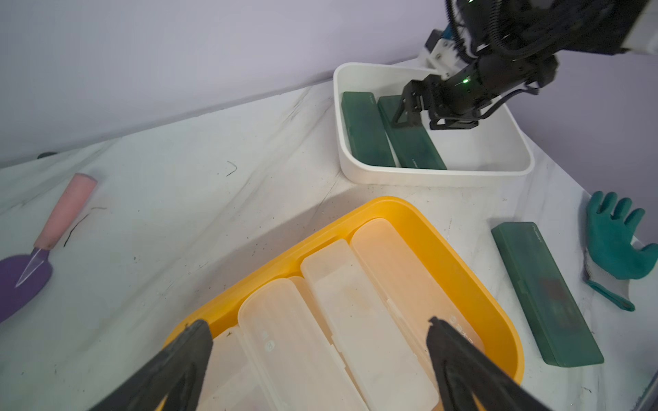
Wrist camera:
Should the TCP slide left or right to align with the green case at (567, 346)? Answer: Right
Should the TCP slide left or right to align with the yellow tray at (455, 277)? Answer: Right
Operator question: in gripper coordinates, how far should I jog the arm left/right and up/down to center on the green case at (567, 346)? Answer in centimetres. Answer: 33.5 centimetres right / 22.0 centimetres down
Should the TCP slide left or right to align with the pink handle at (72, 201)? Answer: Left
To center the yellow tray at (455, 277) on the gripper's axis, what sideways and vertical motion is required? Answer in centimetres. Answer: 17.7 centimetres right / 13.6 centimetres down
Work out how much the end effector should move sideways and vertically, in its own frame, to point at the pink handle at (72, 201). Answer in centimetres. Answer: 34.8 centimetres left / 5.5 centimetres down
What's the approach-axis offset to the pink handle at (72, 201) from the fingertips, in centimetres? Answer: 22.3 centimetres
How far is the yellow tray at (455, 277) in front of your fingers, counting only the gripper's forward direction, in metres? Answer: 0.171 metres
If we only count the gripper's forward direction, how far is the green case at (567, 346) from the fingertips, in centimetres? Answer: 13.7 centimetres
